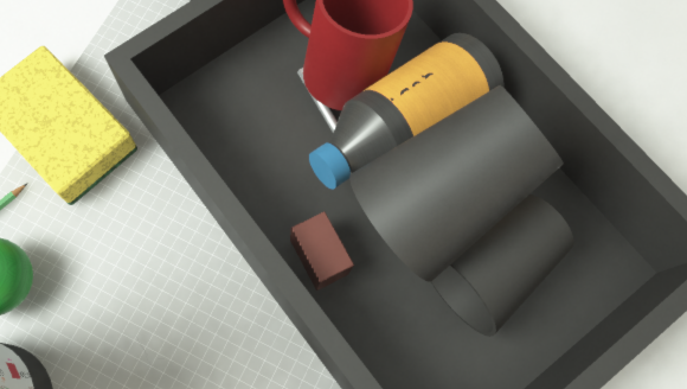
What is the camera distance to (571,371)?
44.2 cm

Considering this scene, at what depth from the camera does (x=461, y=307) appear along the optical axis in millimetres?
495

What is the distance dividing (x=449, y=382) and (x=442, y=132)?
19.5cm

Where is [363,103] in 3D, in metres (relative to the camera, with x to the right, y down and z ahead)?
(0.013, -0.062, 0.451)

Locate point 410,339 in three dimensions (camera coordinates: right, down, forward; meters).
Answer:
(0.049, 0.107, 0.490)

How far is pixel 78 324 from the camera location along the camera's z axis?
471 mm

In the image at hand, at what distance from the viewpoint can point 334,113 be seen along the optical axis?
539 mm

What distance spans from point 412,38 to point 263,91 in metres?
0.14

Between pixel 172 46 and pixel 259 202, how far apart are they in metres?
0.14

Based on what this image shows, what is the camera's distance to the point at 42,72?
0.49 metres

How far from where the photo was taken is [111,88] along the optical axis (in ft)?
1.74

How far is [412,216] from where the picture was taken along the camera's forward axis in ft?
1.27

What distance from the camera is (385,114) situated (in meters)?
0.45

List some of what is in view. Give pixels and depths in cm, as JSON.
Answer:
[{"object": "cup", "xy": [454, 180], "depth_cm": 38.3}, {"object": "mug", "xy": [358, 11], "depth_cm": 51.0}, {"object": "block", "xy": [320, 250], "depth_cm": 46.3}]
